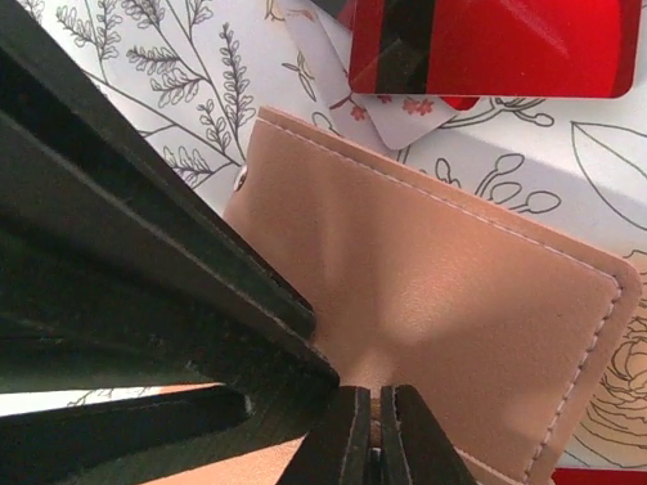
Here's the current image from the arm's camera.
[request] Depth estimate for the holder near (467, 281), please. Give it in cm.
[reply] 9.4
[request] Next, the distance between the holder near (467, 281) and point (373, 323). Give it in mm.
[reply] 19
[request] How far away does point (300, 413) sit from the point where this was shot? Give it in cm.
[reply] 9.3
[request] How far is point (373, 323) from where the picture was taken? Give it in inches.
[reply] 4.0
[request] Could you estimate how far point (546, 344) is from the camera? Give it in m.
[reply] 0.088
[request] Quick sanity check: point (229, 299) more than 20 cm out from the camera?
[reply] Nope.
